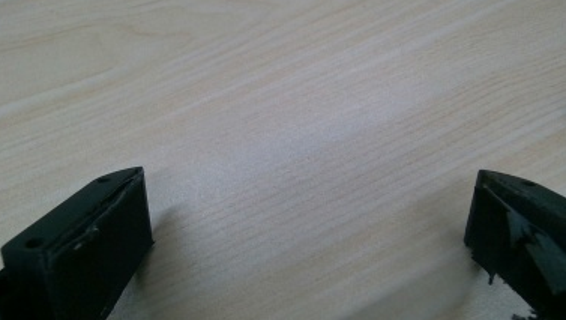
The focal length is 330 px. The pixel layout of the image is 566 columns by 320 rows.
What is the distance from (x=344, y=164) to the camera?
109mm

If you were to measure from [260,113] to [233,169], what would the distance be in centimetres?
2.4

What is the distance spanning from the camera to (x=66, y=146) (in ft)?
0.364

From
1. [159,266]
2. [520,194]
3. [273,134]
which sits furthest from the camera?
[273,134]

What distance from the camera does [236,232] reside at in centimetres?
9.9

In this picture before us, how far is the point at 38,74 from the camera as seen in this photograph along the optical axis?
0.410ft

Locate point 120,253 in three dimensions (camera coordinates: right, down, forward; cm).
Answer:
(-3.7, 2.1, 7.3)

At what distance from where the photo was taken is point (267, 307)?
0.090 metres

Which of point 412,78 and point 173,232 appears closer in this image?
point 173,232

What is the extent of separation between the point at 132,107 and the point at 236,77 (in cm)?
4.0

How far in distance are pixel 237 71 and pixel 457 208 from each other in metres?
0.091

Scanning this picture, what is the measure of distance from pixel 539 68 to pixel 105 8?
0.595ft

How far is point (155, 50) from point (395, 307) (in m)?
0.126

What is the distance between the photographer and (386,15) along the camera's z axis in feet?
0.462

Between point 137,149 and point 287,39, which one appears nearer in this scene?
point 137,149

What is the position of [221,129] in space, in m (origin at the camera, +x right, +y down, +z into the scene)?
(-0.022, -0.011, 0.115)

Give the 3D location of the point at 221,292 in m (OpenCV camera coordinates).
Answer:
(-0.017, 0.037, 0.091)

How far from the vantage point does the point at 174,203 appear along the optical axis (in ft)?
0.337

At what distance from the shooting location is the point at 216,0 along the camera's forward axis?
0.144 m

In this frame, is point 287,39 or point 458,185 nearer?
point 458,185

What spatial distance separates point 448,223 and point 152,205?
9.3cm

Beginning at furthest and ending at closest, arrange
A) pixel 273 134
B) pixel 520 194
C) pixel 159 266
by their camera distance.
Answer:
pixel 273 134, pixel 159 266, pixel 520 194

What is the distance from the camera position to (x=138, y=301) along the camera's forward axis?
9.0cm
